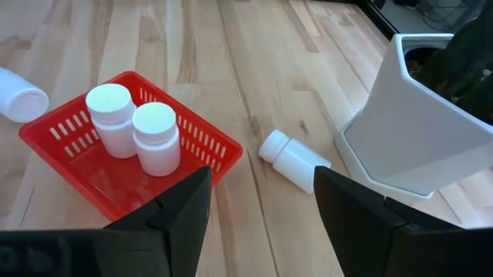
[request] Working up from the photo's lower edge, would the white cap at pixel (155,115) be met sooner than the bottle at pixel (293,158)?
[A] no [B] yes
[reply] A
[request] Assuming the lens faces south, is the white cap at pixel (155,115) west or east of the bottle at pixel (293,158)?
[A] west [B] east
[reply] B
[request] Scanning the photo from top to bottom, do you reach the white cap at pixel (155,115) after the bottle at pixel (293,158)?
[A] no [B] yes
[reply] A
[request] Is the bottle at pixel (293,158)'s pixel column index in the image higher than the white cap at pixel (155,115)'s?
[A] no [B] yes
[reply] B
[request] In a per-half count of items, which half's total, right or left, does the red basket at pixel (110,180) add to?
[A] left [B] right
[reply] A
